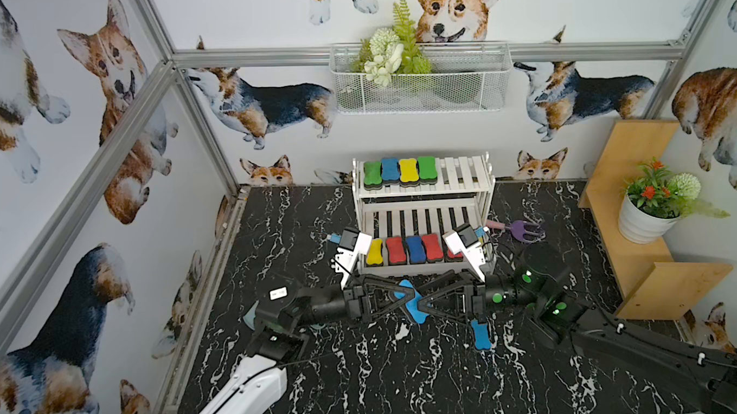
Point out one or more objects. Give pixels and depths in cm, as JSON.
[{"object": "artificial fern white flowers", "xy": [388, 53], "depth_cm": 80.4}, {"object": "purple pink toy rake", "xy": [521, 228], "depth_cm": 113.1}, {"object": "white wire basket", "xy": [459, 70], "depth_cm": 95.5}, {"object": "wooden corner shelf", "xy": [651, 285], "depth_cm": 83.1}, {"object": "potted plant white pot", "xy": [655, 198], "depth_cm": 90.2}]
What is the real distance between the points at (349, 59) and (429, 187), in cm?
36.3
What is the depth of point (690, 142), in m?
0.96
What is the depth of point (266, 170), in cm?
123.3
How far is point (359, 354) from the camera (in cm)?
90.3
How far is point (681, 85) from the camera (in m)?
1.00
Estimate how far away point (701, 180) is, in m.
0.92
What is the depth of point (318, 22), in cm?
90.4
